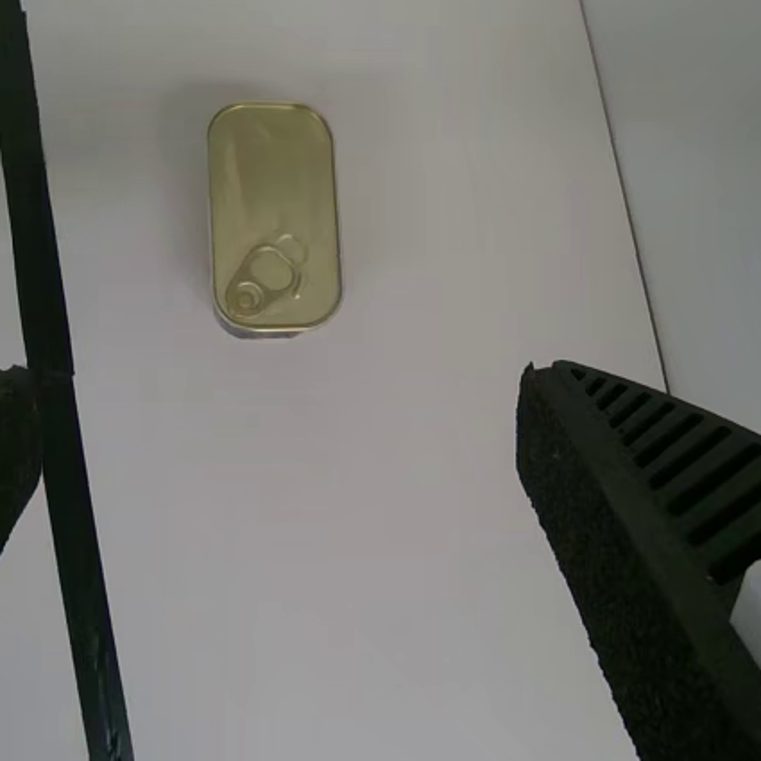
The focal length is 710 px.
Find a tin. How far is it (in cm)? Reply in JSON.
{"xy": [276, 206], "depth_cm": 30.2}
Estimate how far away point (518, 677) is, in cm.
34.3
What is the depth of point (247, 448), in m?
0.331
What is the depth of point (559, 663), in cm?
34.8
